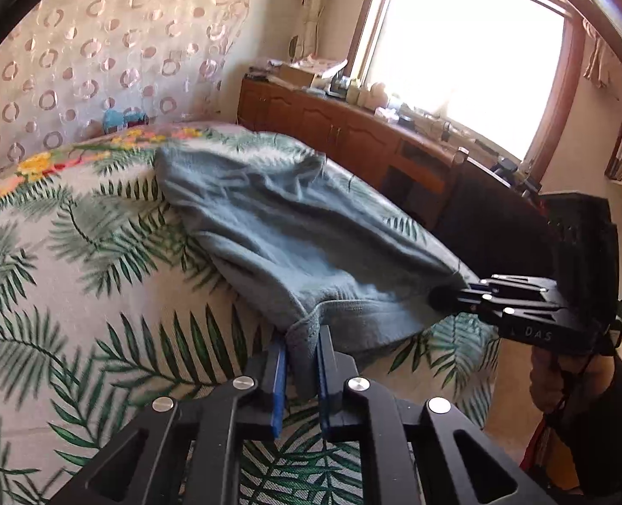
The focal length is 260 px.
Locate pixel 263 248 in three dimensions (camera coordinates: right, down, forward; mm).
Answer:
(-36, -4, 199)

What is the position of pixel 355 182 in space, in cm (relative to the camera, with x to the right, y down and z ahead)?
(6.5, -10.2, 37.4)

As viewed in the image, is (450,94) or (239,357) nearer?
(239,357)

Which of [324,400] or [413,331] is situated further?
[413,331]

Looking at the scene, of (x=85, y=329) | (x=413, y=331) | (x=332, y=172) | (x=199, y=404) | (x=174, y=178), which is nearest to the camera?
(x=199, y=404)

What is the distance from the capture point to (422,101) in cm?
140.5

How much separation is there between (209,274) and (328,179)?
20.5 cm

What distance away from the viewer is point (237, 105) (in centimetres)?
191.5

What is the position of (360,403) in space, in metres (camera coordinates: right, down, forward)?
(0.015, 0.045, 0.068)

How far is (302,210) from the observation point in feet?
0.825

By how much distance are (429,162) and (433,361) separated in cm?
112.8

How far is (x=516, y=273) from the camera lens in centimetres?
56.6

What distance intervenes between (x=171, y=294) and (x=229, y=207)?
10.1 cm

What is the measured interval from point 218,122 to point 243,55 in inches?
36.04

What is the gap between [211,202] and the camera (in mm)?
225

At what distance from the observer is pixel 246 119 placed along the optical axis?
6.256ft

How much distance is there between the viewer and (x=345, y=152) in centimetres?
139.1

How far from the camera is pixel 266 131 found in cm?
177.8

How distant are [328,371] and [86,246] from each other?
0.716 feet

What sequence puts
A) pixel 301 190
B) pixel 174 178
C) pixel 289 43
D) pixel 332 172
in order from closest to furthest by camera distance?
pixel 174 178 < pixel 301 190 < pixel 332 172 < pixel 289 43

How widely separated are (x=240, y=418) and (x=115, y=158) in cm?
38.7

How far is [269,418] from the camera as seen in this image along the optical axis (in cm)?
6.4

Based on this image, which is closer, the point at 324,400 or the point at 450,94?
the point at 324,400
